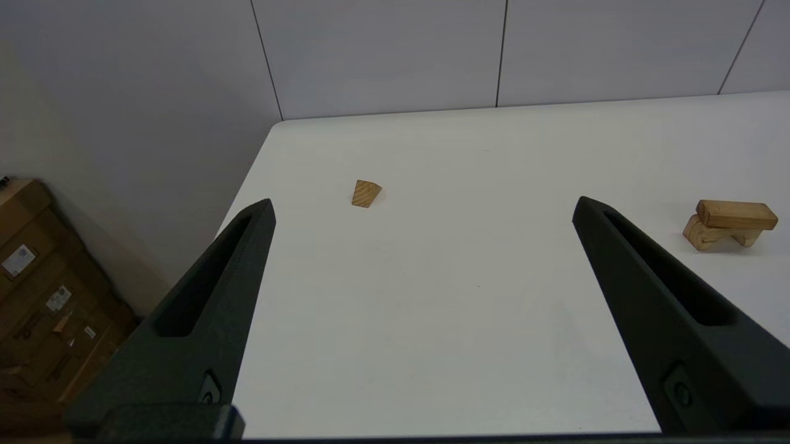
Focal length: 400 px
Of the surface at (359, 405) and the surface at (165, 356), the surface at (165, 356) is higher.
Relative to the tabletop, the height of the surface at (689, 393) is 10 inches.
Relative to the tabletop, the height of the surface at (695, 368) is 10 inches.
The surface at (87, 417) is 10 inches above the tabletop.
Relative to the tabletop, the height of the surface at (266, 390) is 0 inches.
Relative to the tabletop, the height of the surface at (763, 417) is 10 inches.
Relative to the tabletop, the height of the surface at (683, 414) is 10 inches.
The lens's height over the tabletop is 13 inches.
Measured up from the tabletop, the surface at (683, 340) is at 10 inches.
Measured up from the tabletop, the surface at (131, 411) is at 10 inches.
